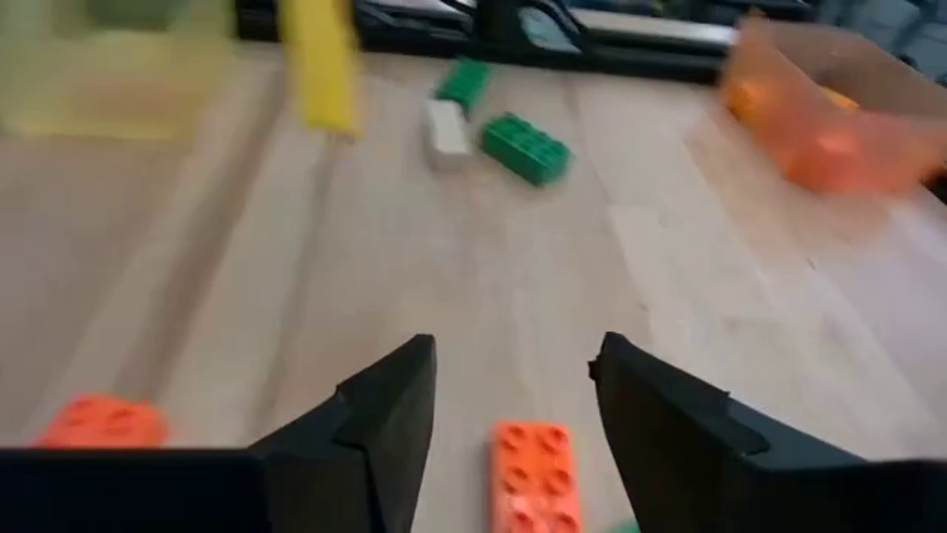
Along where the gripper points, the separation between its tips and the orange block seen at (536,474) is 46 millimetres.
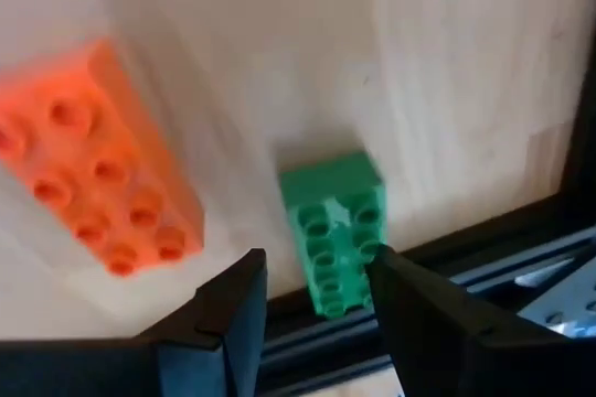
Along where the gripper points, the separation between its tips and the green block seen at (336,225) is 7 millimetres.
